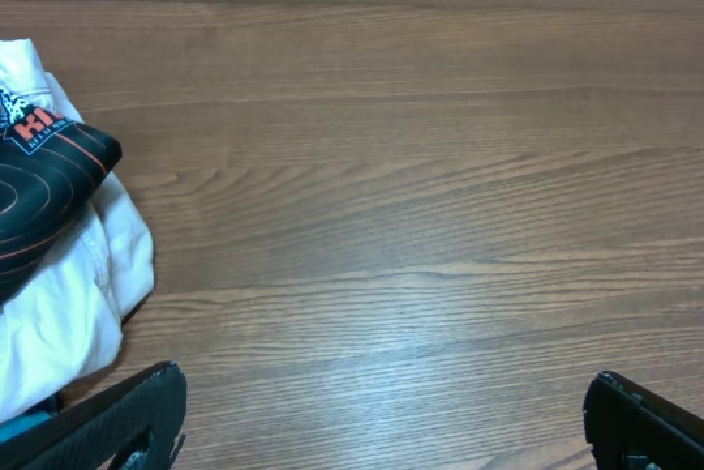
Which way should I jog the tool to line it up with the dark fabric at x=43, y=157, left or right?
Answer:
left
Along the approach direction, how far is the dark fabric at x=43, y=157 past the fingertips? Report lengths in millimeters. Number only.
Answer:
199
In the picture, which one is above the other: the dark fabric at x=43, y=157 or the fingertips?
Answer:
the dark fabric at x=43, y=157
